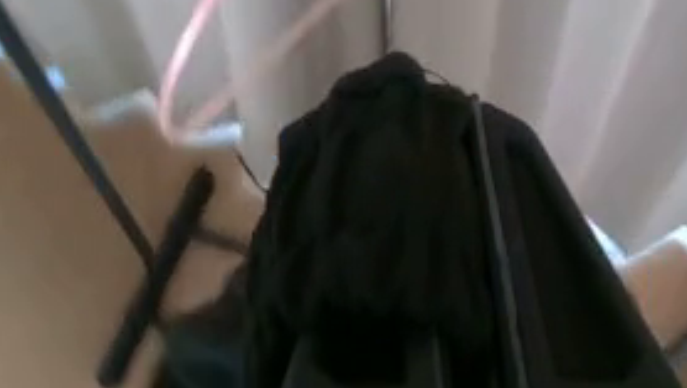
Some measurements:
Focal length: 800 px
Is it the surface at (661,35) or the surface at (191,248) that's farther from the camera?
the surface at (191,248)

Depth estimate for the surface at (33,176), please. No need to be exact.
about 1.5 metres

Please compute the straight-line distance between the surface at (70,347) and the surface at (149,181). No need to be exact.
about 0.3 metres

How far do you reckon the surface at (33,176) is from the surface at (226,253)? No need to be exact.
about 0.4 metres

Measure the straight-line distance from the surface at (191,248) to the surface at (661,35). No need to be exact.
about 0.9 metres

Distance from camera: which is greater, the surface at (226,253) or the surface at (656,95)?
the surface at (226,253)

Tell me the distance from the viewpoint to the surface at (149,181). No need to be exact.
about 1.5 metres

